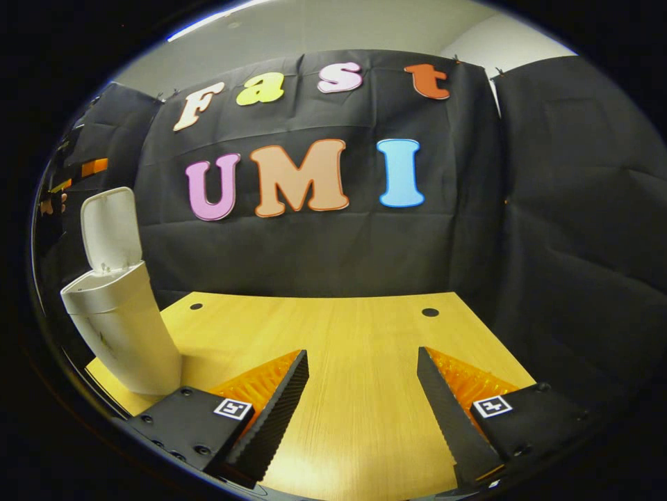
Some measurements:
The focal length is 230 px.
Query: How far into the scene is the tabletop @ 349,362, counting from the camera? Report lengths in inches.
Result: 16.9 in
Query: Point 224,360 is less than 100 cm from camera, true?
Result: yes
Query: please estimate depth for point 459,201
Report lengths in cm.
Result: 74.8 cm
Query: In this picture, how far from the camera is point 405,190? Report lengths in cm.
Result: 76.6 cm
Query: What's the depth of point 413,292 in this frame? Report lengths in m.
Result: 0.820 m
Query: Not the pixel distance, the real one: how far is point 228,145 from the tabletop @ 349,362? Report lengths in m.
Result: 0.989 m
